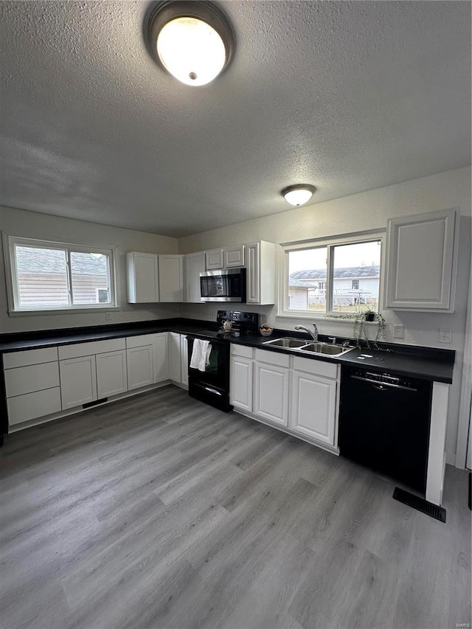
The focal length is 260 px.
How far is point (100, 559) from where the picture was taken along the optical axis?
1462 mm

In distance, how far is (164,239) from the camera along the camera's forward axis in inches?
185

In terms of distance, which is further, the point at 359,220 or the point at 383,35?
the point at 359,220

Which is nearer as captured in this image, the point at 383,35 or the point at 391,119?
the point at 383,35

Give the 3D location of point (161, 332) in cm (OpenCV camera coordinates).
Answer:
(-115, 28, 401)

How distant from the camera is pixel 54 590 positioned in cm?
131

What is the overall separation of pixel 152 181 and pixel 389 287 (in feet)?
7.75

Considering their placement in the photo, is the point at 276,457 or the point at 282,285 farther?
the point at 282,285

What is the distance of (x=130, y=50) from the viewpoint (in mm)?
1128

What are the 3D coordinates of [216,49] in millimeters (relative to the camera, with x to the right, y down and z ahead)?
(-79, -1073, 1057)

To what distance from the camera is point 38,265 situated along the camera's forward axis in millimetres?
3410

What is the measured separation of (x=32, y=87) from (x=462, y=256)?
3.08 metres

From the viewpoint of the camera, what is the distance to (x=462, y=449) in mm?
2213

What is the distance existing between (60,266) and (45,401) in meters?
1.78

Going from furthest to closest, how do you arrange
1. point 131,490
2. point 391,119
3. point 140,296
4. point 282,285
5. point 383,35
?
1. point 140,296
2. point 282,285
3. point 131,490
4. point 391,119
5. point 383,35

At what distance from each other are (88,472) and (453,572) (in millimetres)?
2521

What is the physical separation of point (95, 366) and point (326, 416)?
2.79 metres

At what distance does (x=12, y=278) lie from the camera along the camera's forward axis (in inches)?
126

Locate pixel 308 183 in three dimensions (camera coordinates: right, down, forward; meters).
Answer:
(0.70, -1.26, 2.50)

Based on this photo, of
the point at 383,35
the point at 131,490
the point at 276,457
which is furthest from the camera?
the point at 276,457

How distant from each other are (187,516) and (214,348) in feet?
5.96

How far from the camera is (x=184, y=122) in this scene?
1.62 m

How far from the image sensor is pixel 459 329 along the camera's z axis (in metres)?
2.20
